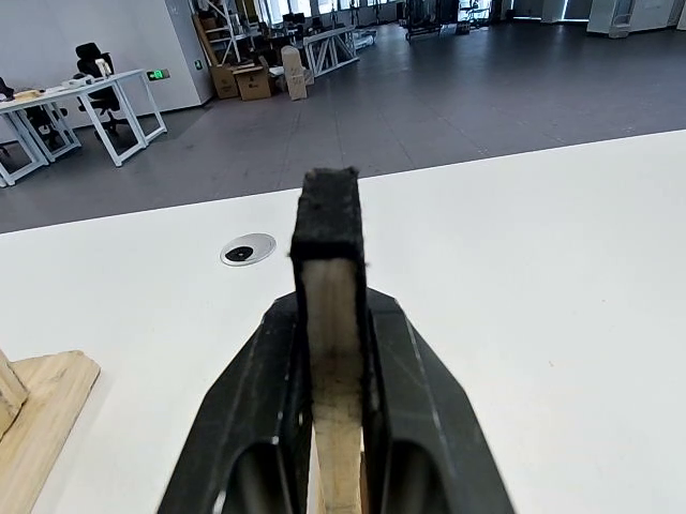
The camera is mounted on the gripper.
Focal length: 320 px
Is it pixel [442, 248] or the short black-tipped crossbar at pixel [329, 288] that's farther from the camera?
Pixel [442, 248].
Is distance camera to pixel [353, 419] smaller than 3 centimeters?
Nope.
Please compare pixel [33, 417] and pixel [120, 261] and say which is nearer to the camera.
Pixel [33, 417].
